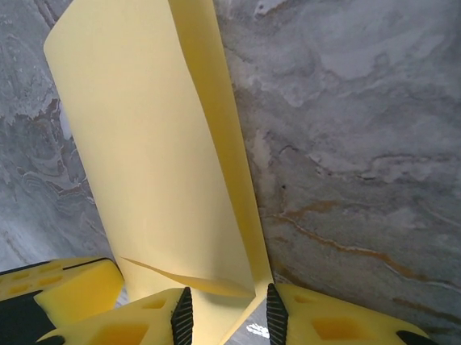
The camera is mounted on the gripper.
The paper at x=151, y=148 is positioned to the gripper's left.
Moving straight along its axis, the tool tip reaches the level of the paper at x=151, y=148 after 2.9 cm.
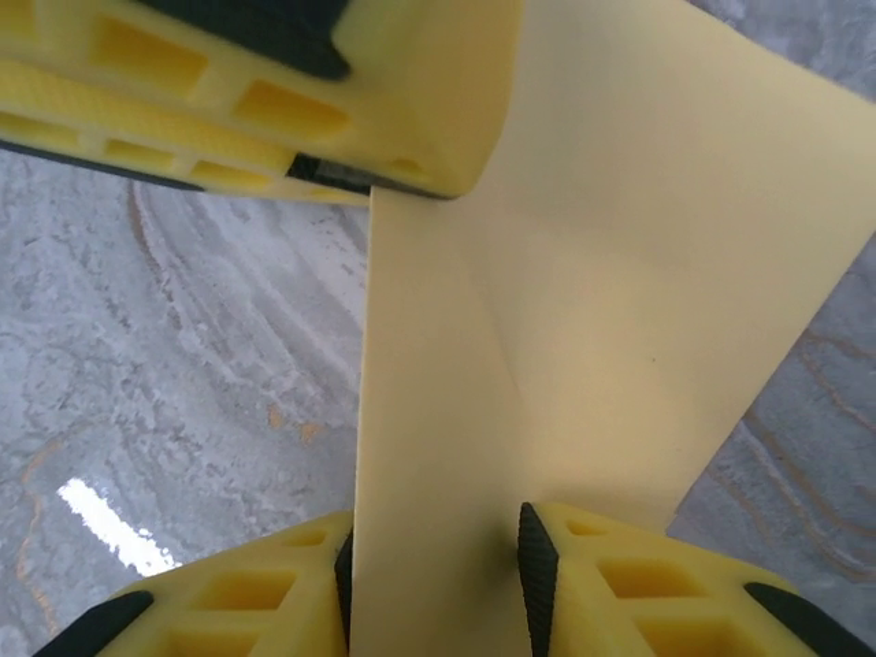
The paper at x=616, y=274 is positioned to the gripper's right.
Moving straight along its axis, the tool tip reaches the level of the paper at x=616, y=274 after 3.6 cm.
